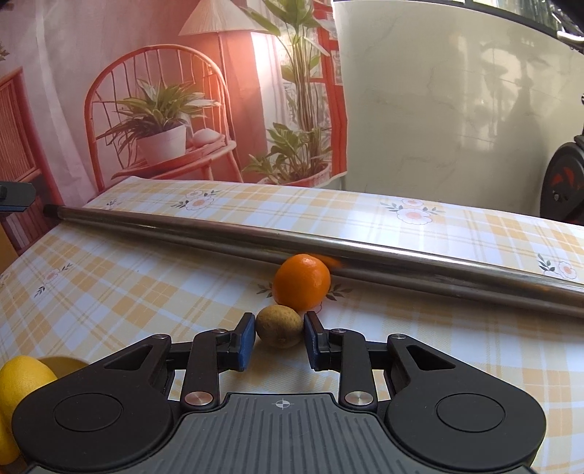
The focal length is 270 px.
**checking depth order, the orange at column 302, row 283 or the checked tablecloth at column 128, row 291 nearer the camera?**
Measured from the camera, the closer of the orange at column 302, row 283 and the checked tablecloth at column 128, row 291 is the orange.

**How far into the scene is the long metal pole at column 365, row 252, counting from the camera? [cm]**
From where the picture was taken, the long metal pole at column 365, row 252 is about 17.9 centimeters away.

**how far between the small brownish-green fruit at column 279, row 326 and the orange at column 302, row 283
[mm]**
The direct distance between the small brownish-green fruit at column 279, row 326 and the orange at column 302, row 283 works out to 42 millimeters.

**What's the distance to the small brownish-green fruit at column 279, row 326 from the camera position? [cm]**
The small brownish-green fruit at column 279, row 326 is at a depth of 13.2 centimeters.

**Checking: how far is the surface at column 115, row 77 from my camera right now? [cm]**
The surface at column 115, row 77 sits 46.9 centimeters from the camera.

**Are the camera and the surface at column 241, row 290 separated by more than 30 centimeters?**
no

